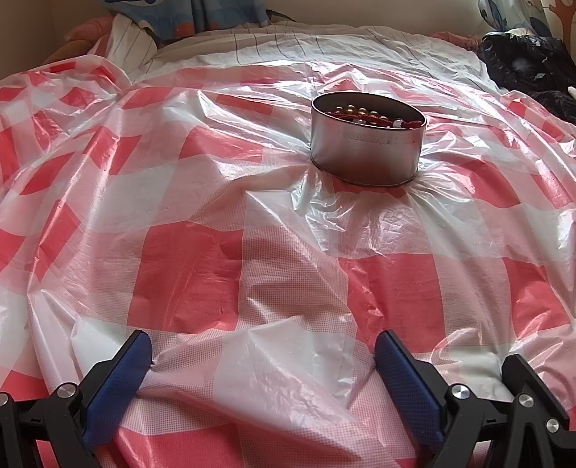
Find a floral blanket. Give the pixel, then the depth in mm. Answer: Not in the image
Can you see a red-and-white checked plastic sheet? Answer: Yes
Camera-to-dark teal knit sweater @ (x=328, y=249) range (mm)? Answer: No dark teal knit sweater in this image
Estimate, in the real 3D scene, the distance from the round metal tin @ (x=366, y=143) to the surface at (x=121, y=316). (in mm) Answer: 184 mm
